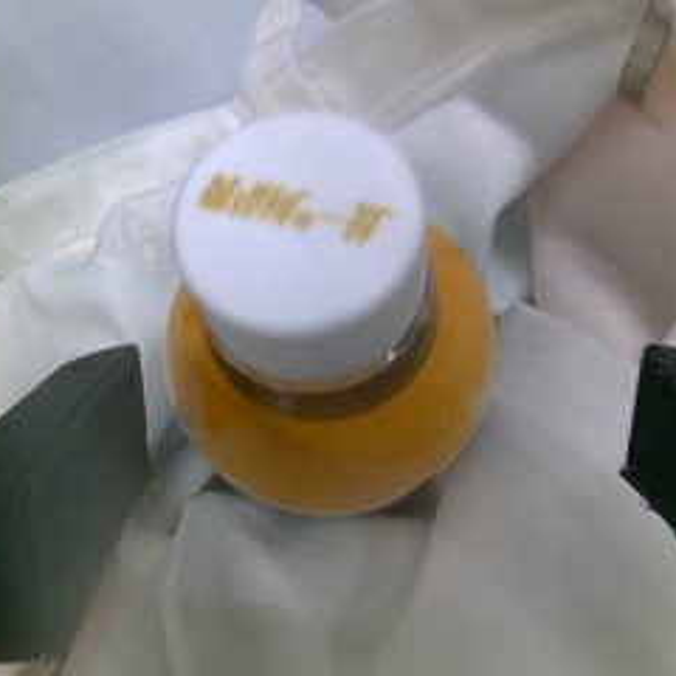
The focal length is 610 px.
Q1. Which is more close to camera, the cap or the bag?
A1. the cap

Q2. I'd like to know the width of the cap. In centimeters, please.
A2. 2.8 cm

Q3. Report the depth value at the bottle. In centimeters, please.
A3. 6.7 cm

